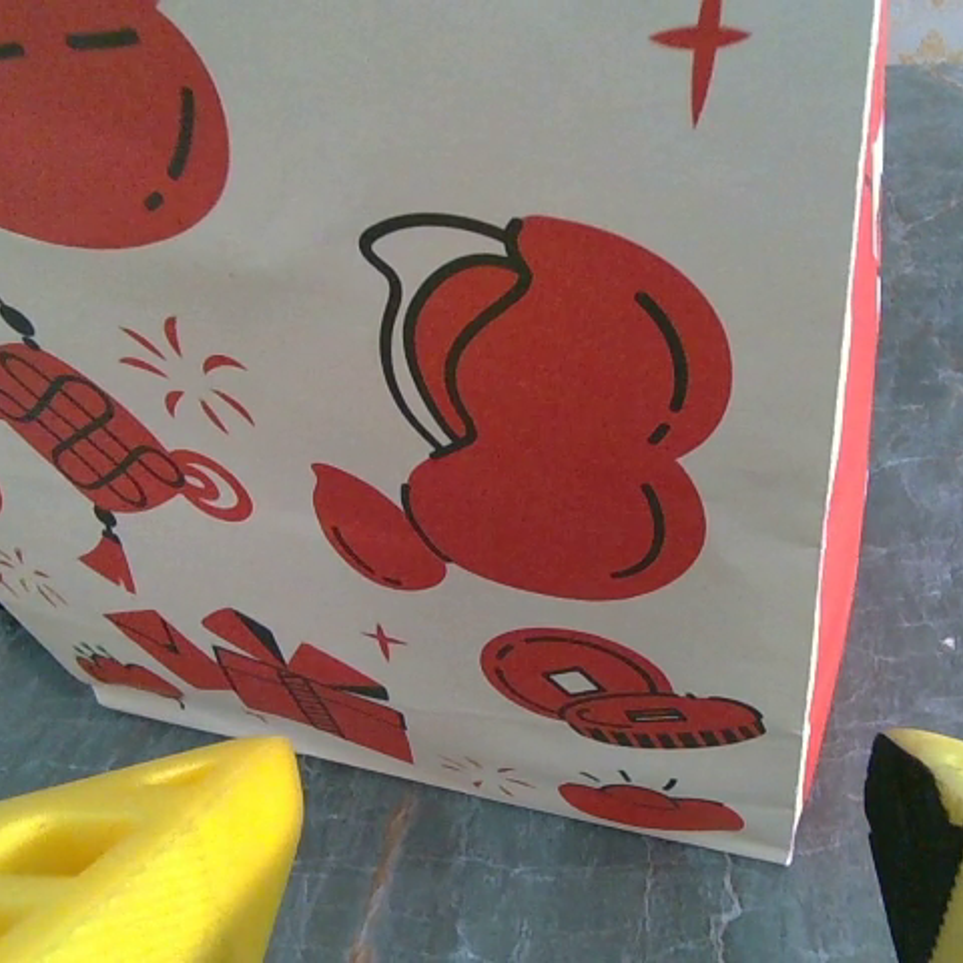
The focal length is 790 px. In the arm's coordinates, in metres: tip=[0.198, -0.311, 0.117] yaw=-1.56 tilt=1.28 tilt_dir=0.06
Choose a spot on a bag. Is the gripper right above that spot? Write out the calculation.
Bag: at (398, 356)
Spot straight below the gripper: below the picture
Error right in the picture ~ -0.015 m
Error up in the picture ~ 0.036 m
Picture right, in the arm's axes = (cos(yaw), sin(yaw)) = (cos(-1.56), sin(-1.56)) = (0.011, -1.000)
Picture up, in the arm's axes = (-sin(yaw), cos(yaw)) = (1.000, 0.011)
Move = error right * picture right + error up * picture up = -0.015 * (0.011, -1.000) + 0.036 * (1.000, 0.011) = (0.036, 0.015) m
New position = tip + move = (0.198, -0.311) + (0.036, 0.015) = (0.234, -0.296) m
Length of the move = sqrt(0.036**2 + 0.015**2) = 0.039 m
Lined up (within 0.02 m)? 0.039 >= 0.02, so no
